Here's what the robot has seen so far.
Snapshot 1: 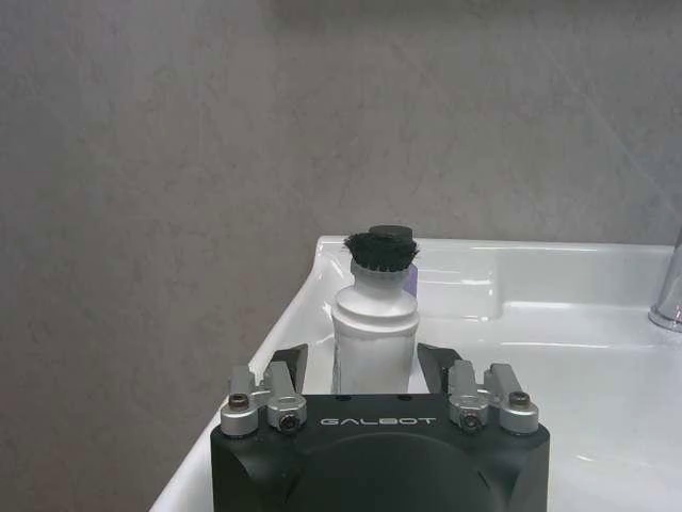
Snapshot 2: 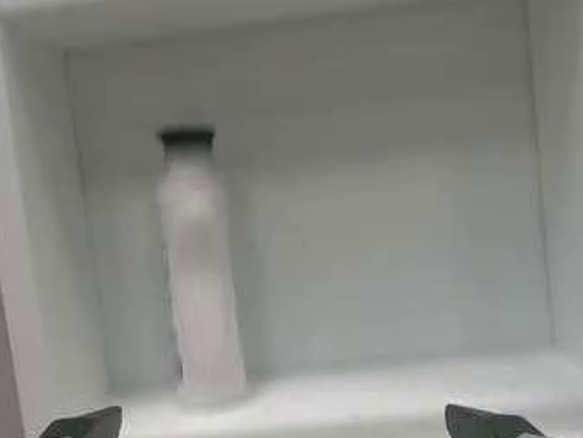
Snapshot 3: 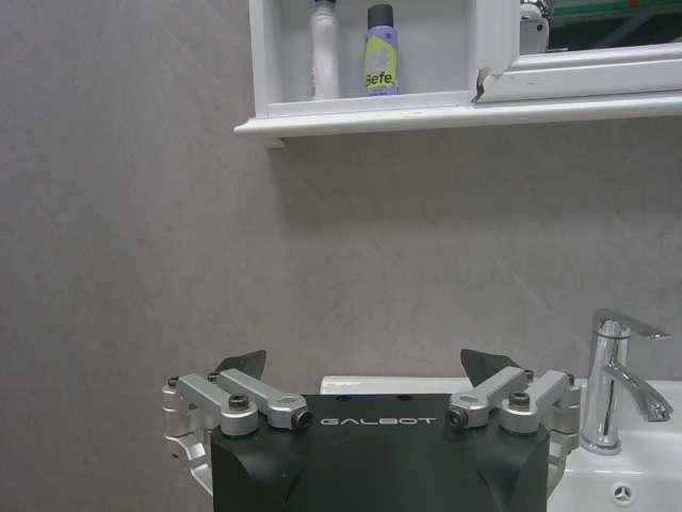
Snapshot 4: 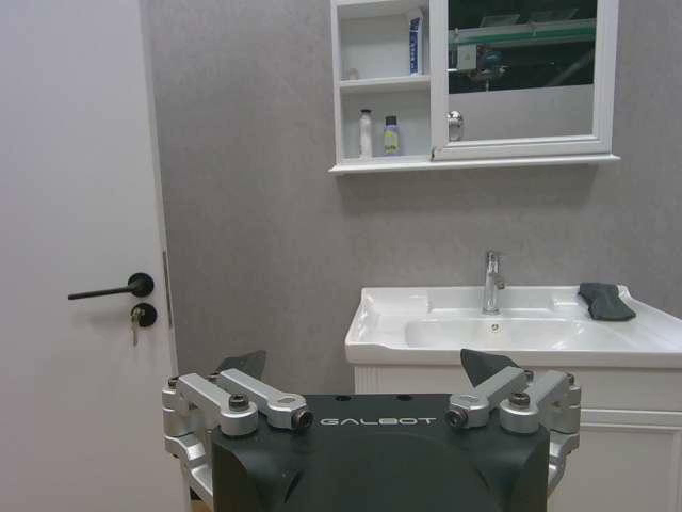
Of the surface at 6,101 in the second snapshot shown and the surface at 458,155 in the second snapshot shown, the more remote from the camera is the surface at 458,155 in the second snapshot shown.
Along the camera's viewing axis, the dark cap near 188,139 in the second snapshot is 361 millimeters out.
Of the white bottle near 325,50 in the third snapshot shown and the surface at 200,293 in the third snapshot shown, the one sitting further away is the surface at 200,293 in the third snapshot shown.
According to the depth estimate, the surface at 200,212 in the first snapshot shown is 551 millimeters from the camera.
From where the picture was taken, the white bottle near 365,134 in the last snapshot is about 1257 millimeters away.
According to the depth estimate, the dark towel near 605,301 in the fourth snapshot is 1174 millimeters from the camera.
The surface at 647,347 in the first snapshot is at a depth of 404 millimeters.
